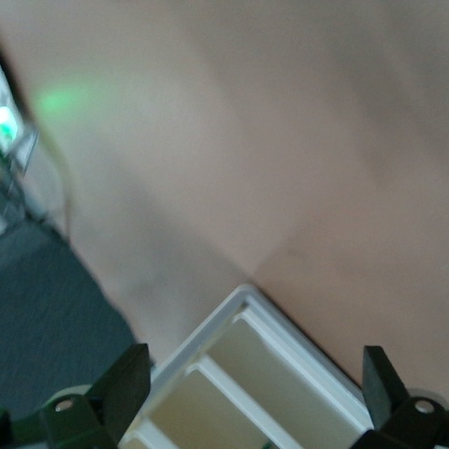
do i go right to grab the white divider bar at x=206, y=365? no
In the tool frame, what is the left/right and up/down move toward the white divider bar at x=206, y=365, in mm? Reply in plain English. Go 53 mm to the left and 69 mm down.
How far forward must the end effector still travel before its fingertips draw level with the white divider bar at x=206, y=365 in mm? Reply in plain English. 143 mm along the approach axis.
